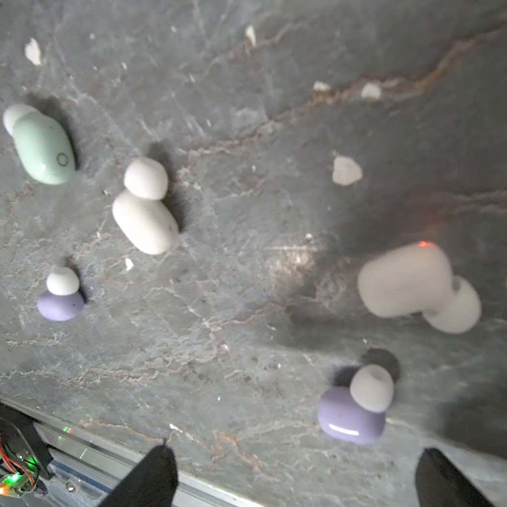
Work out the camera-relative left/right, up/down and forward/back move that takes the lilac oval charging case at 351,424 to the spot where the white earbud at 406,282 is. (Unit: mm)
right 9 mm, then up 41 mm, then back 23 mm
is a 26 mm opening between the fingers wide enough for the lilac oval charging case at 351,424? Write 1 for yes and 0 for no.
1
